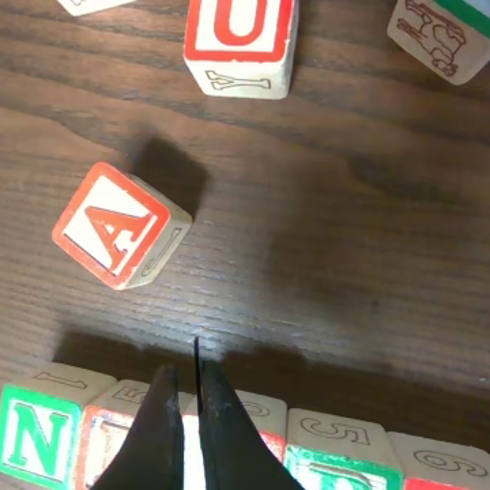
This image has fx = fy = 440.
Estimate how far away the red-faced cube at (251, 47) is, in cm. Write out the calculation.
Actual size ≈ 3.1 cm
Edges: (185, 43), (293, 50)
Size in pixels = √((293 - 185)² + (50 - 43)²) = 108 px
Depth = focal length · actual size / size in pixels = 440 · 3.1 / 108 = 12.6 cm
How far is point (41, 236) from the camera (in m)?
0.175
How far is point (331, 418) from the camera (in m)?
0.142
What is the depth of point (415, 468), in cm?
11.7
